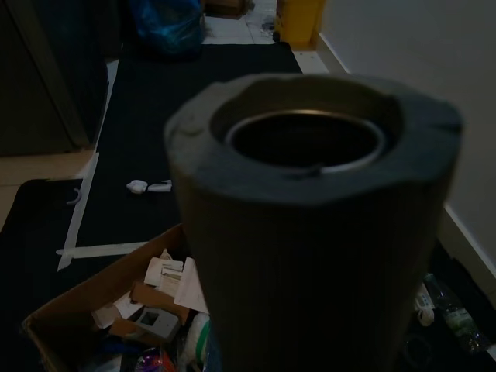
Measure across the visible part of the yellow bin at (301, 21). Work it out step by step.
Actual span ≈ 20.2 cm
Edges: (276, 19), (319, 24)
Span in pixels = √((319 - 276)² + (24 - 19)²) = 43 px
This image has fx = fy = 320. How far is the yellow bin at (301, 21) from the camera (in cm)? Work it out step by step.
Depth = focal length × actual span / span in pixels = 320 × 20.2 / 43 = 150.3 cm
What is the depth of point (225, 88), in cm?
7.7
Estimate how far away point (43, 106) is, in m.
0.814
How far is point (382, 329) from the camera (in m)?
0.072
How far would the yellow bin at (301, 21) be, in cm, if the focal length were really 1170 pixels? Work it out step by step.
Depth = focal length × actual span / span in pixels = 1170 × 20.2 / 43 = 549.6 cm
